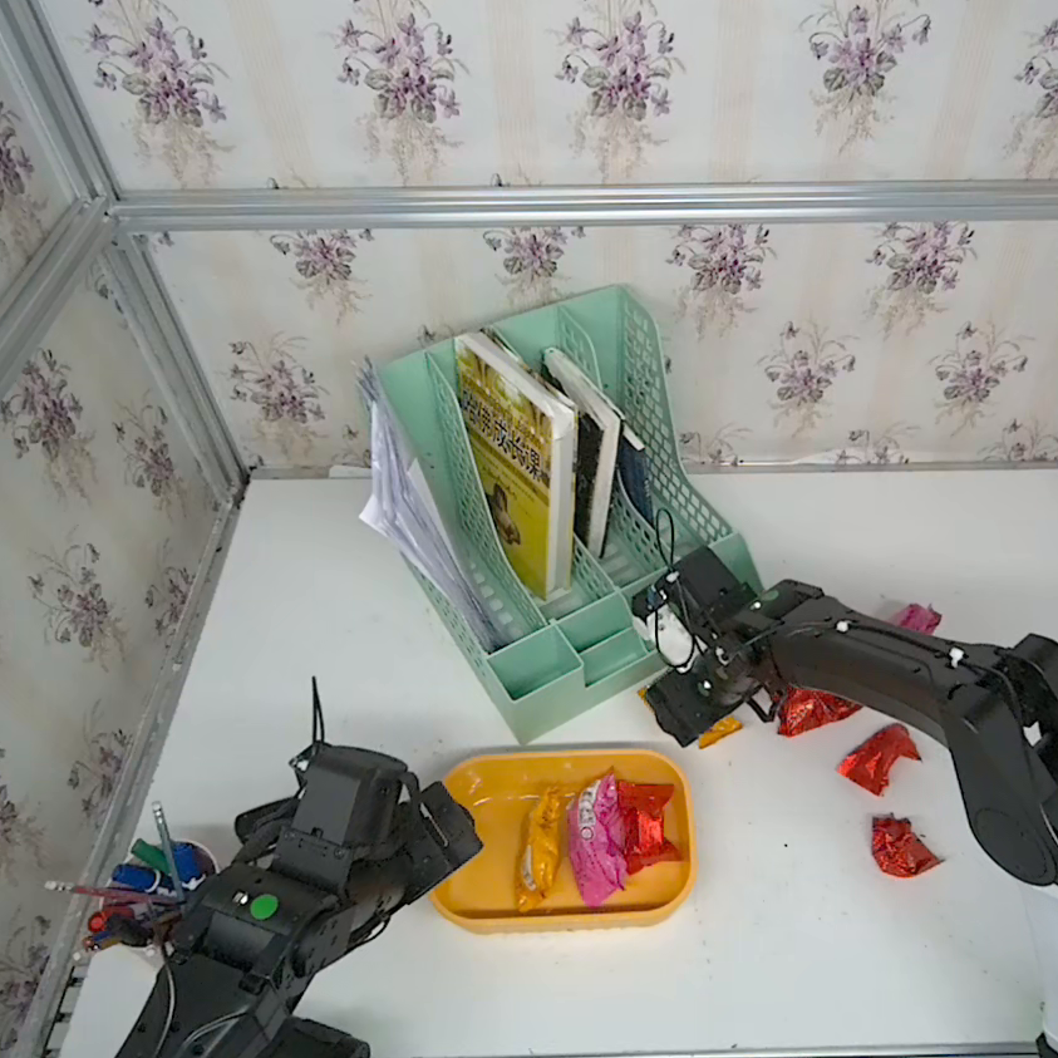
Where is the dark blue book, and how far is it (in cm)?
(636, 482), 105.8 cm
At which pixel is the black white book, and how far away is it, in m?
(596, 422), 0.982 m
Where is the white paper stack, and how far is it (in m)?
(395, 505), 0.796 m
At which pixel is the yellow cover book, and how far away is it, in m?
(525, 433), 0.946 m
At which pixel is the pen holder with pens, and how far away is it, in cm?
(160, 871), 78.2 cm
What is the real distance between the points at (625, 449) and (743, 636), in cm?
36.2
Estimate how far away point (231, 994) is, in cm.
50.8
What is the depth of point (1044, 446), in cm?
127.6
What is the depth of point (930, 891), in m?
0.872
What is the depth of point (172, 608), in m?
1.126
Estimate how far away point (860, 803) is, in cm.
93.0
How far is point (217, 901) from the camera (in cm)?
53.9
